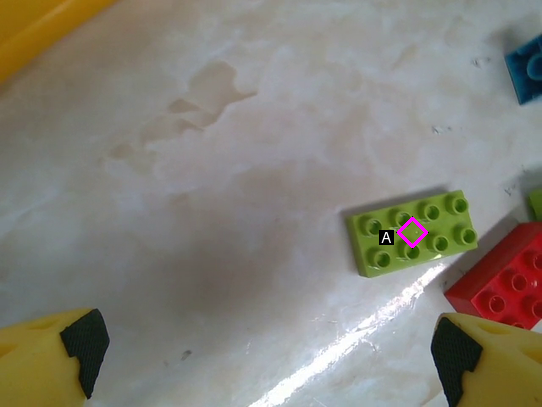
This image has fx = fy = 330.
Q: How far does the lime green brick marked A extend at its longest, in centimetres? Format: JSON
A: {"result_cm": 6.6}
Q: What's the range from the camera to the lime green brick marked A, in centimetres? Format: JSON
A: {"result_cm": 16.8}
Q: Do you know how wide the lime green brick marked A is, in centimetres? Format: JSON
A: {"result_cm": 3.1}
